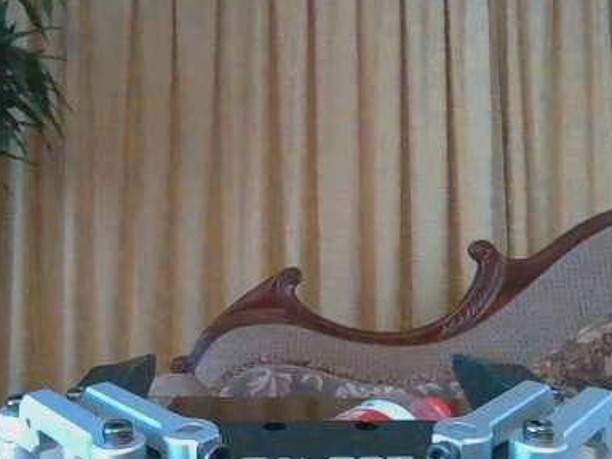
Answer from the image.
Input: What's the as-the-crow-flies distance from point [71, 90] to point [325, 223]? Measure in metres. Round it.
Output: about 1.1 m
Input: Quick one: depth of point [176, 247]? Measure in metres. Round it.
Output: about 2.3 m
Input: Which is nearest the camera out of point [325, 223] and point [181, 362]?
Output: point [181, 362]
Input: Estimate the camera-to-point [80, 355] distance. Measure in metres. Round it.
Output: about 2.3 m
